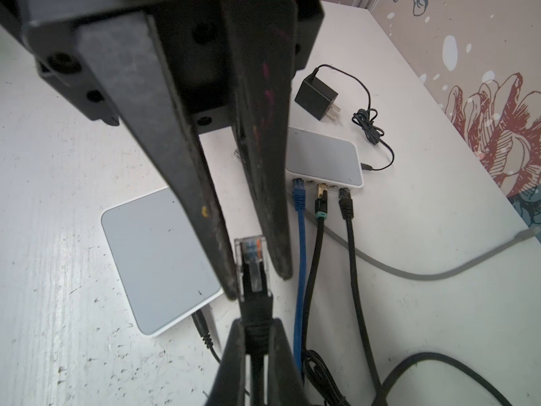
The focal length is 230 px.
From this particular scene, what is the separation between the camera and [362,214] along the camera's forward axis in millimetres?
289

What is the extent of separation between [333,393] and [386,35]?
0.719 metres

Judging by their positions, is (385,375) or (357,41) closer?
(385,375)

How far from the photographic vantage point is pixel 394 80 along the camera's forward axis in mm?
462

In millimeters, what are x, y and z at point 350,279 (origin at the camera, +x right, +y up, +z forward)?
(83, -75, 246)

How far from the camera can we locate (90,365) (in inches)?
6.09

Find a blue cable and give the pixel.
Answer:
(300, 228)

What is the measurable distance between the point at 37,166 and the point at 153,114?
0.759ft

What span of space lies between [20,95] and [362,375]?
0.420 metres

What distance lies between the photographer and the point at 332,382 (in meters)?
0.179

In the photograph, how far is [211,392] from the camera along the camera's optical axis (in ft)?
0.200

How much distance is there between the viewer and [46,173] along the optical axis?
0.645 ft

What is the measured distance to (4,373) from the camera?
0.140 metres

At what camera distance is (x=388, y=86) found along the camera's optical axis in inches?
17.53

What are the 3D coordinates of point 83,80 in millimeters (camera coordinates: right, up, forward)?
(-59, 36, 67)

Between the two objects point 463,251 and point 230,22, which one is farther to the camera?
point 463,251

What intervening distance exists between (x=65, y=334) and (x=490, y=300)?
0.431 m

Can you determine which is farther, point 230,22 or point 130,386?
point 130,386
